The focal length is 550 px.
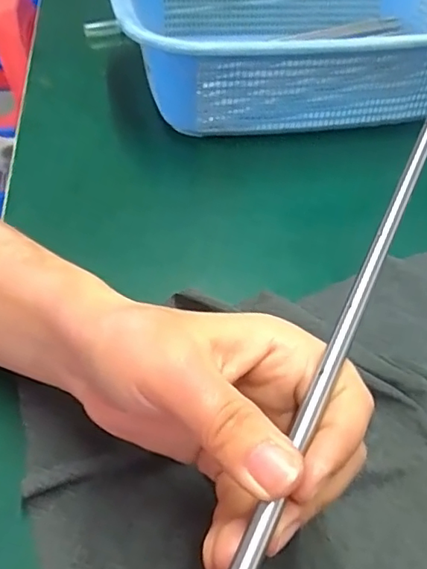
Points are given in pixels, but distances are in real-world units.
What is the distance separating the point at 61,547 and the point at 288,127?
36.4 cm

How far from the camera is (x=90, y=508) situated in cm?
24.9

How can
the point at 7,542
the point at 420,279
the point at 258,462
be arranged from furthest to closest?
1. the point at 420,279
2. the point at 7,542
3. the point at 258,462

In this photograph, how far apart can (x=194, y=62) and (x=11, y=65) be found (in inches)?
43.17

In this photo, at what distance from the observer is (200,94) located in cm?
42.7

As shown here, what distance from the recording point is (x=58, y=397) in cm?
28.7

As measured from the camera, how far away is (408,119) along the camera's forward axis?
0.49 meters

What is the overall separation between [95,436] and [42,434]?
0.03m

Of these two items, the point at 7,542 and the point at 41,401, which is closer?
the point at 7,542

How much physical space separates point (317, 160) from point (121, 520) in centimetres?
33.7

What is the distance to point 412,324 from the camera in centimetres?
32.1

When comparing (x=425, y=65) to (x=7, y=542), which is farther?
(x=425, y=65)

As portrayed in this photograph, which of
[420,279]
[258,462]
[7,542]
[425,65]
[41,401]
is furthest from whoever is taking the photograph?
[425,65]

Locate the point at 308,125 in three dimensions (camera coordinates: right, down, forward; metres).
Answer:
(0.085, -0.138, 0.472)

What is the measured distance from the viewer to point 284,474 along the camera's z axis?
15.6 centimetres

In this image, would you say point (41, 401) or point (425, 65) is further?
point (425, 65)

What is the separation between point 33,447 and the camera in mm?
269

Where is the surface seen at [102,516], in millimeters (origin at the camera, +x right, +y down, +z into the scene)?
(-47, 102, 246)

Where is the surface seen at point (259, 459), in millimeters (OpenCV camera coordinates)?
(14, 52, 161)

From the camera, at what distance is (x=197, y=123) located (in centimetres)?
45.4

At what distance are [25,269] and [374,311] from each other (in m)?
0.20

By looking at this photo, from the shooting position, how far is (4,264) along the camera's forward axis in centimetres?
26.2

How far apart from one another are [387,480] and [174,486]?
10.0 cm
